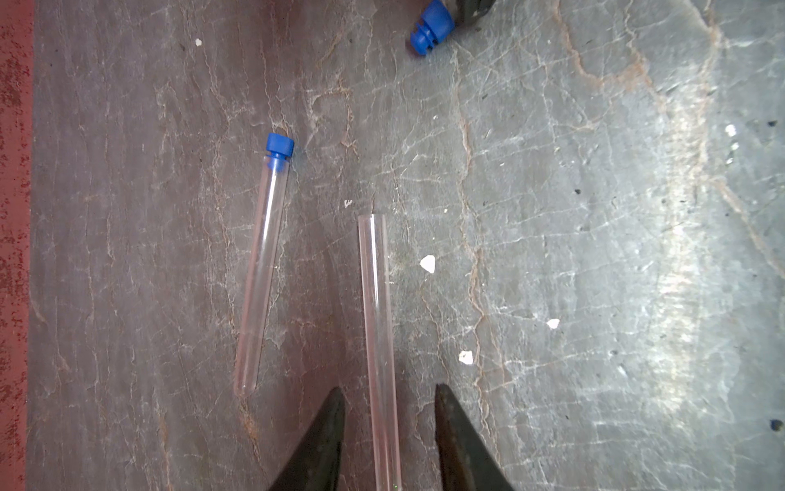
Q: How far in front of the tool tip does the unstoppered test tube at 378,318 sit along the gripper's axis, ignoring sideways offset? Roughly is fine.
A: 6 cm forward.
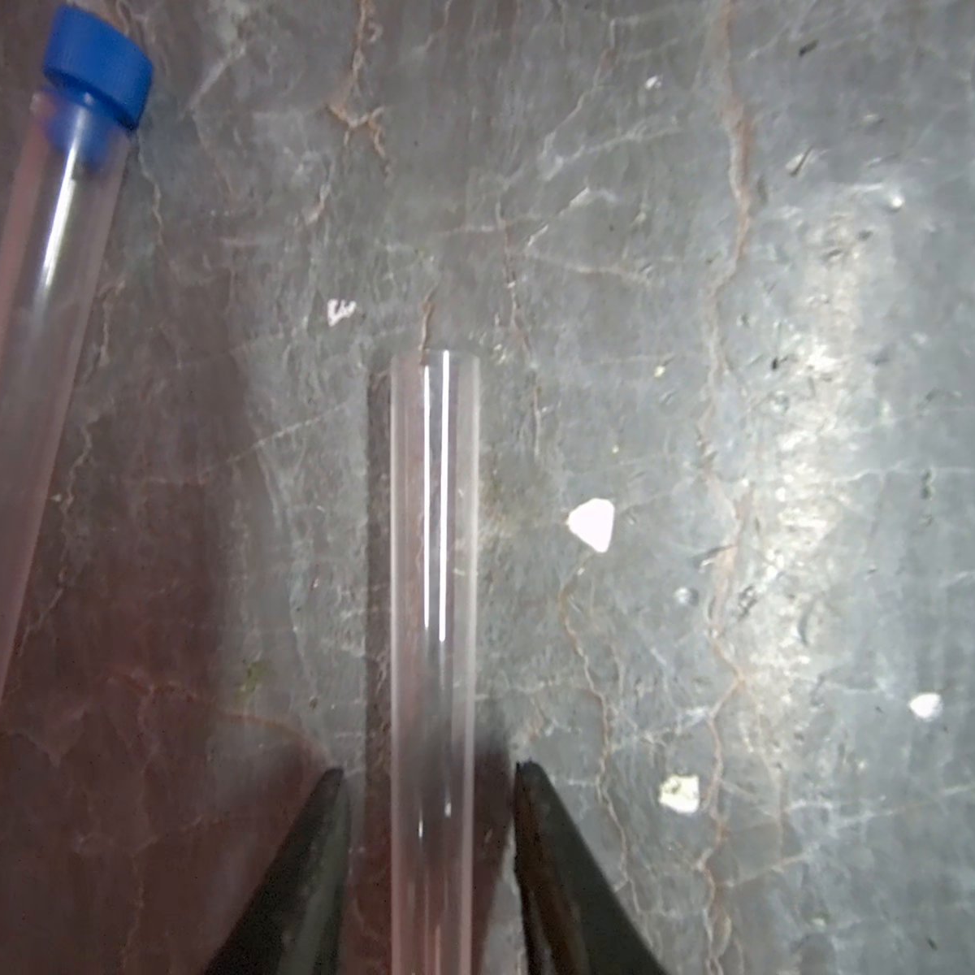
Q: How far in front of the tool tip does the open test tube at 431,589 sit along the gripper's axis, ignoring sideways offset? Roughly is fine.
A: 2 cm forward.
